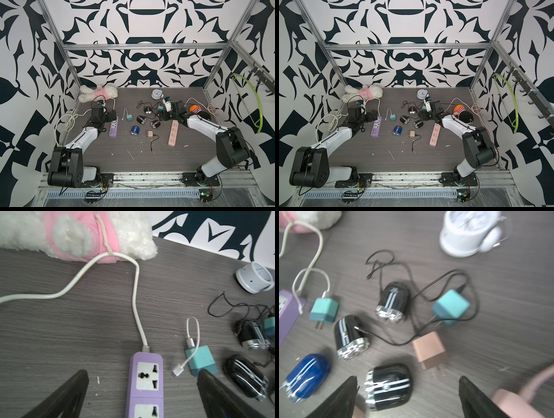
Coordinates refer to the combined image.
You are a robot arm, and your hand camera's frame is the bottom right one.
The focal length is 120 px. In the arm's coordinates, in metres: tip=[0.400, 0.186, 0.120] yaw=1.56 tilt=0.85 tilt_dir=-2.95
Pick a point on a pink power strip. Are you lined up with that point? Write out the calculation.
Pink power strip: at (509, 404)
Where the gripper would land if it went straight down: (426, 372)
Gap right in the picture ≈ 0.099 m
Gap up in the picture ≈ -0.028 m
Picture right, in the arm's axes = (cos(yaw), sin(yaw)) = (cos(1.56), sin(1.56)) = (0.011, 1.000)
Picture up, in the arm's axes = (-sin(yaw), cos(yaw)) = (-1.000, 0.011)
Move = gap right * picture right + gap up * picture up = 0.099 * (0.011, 1.000) + (-0.028) * (-1.000, 0.011) = (0.029, 0.099) m
New position = tip + move = (0.400, 0.186) + (0.029, 0.099) = (0.429, 0.285) m
Length of the move = sqrt(0.029^2 + 0.099^2) = 0.103 m
Lined up (within 0.02 m)? 0.103 >= 0.02, so no
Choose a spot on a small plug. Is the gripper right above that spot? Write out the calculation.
Small plug: at (359, 330)
Where the gripper would land if it went straight down: (426, 372)
Gap right in the picture ≈ -0.115 m
Gap up in the picture ≈ 0.064 m
Picture right, in the arm's axes = (cos(yaw), sin(yaw)) = (cos(1.56), sin(1.56)) = (0.011, 1.000)
Picture up, in the arm's axes = (-sin(yaw), cos(yaw)) = (-1.000, 0.011)
Move = gap right * picture right + gap up * picture up = -0.115 * (0.011, 1.000) + 0.064 * (-1.000, 0.011) = (-0.065, -0.114) m
New position = tip + move = (0.400, 0.186) + (-0.065, -0.114) = (0.335, 0.072) m
Length of the move = sqrt((-0.065)^2 + (-0.114)^2) = 0.131 m
Lined up (within 0.02 m)? 0.131 >= 0.02, so no
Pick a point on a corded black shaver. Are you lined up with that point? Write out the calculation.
Corded black shaver: at (349, 334)
Where the gripper would land if it went straight down: (426, 372)
Gap right in the picture ≈ -0.127 m
Gap up in the picture ≈ 0.056 m
Picture right, in the arm's axes = (cos(yaw), sin(yaw)) = (cos(1.56), sin(1.56)) = (0.011, 1.000)
Picture up, in the arm's axes = (-sin(yaw), cos(yaw)) = (-1.000, 0.011)
Move = gap right * picture right + gap up * picture up = -0.127 * (0.011, 1.000) + 0.056 * (-1.000, 0.011) = (-0.057, -0.126) m
New position = tip + move = (0.400, 0.186) + (-0.057, -0.126) = (0.343, 0.060) m
Length of the move = sqrt((-0.057)^2 + (-0.126)^2) = 0.138 m
Lined up (within 0.02 m)? 0.138 >= 0.02, so no
